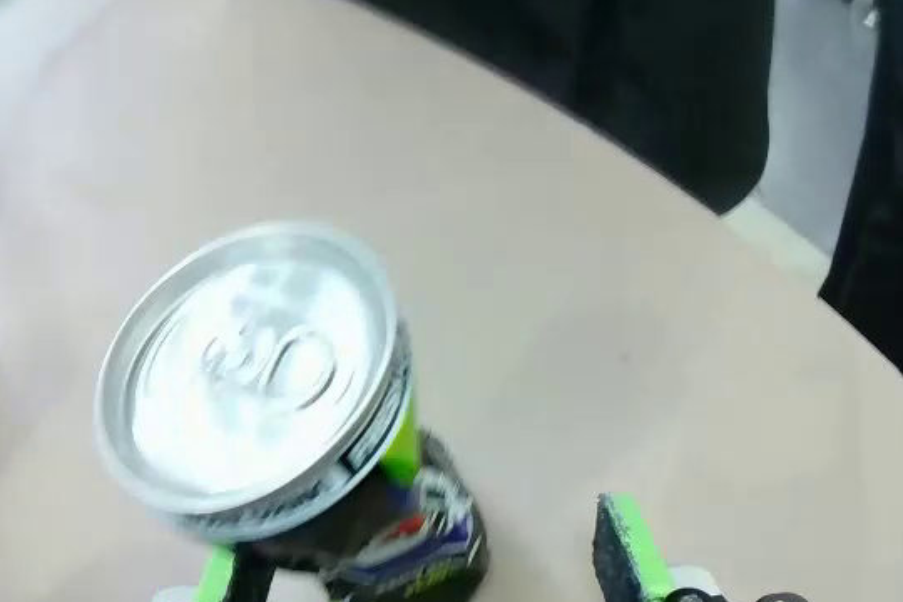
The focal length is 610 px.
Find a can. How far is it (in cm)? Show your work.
Position in the image: (255, 415)
Edge pixels: (144, 503), (414, 397)
Span in the image = √((414 − 144)² + (503 − 397)²) = 290 px
True span ≈ 4.7 cm
Distance from the camera = focal length × true span / span in the image = 610 × 4.7 / 290 = 9.9 cm
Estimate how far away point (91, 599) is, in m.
0.203
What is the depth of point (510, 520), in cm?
20.4
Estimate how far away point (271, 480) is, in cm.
8.5
